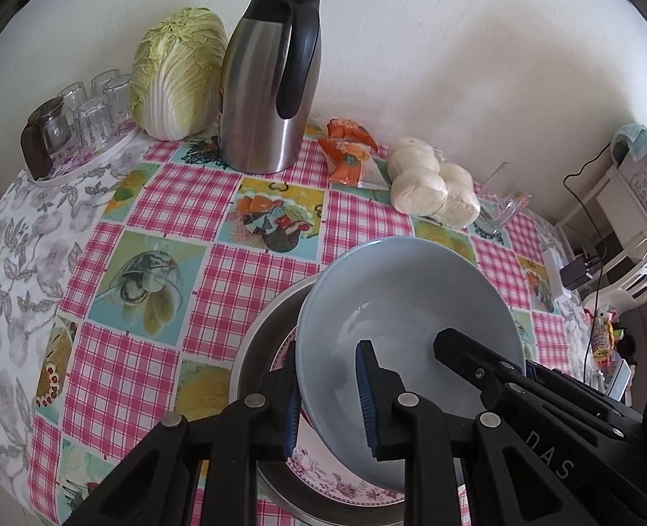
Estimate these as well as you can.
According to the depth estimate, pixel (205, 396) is 21cm from the camera.
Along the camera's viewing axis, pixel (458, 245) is 38cm out.
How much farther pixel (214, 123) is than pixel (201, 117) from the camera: 7cm.
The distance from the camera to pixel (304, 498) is 14cm.
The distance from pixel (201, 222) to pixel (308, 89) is 21cm.
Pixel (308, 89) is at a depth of 29cm.
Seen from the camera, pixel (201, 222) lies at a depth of 30cm.
